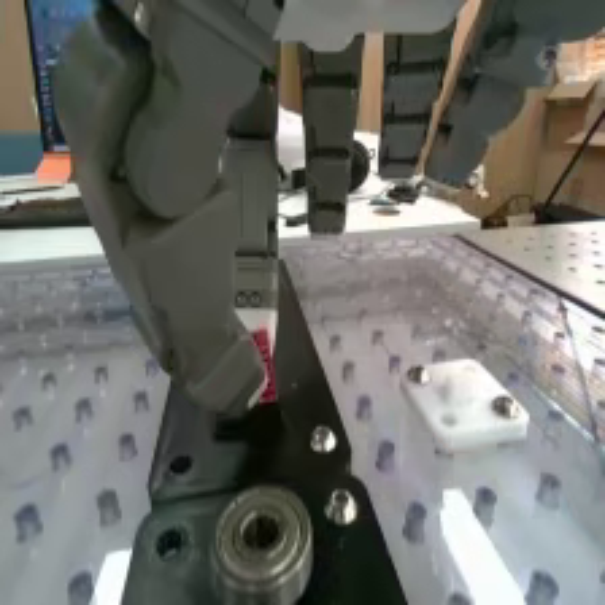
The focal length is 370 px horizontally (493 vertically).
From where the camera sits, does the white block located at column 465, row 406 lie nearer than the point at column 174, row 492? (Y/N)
N
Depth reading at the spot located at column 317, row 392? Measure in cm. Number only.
15.6
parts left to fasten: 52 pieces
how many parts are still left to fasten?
52 pieces
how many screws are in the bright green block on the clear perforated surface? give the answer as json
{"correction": "the block is white, not green", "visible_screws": 2}
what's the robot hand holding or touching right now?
it seems to be pinching something with a red and white label on it, just above the black plate.
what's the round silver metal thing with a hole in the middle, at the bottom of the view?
looks like a metal bearing or roller
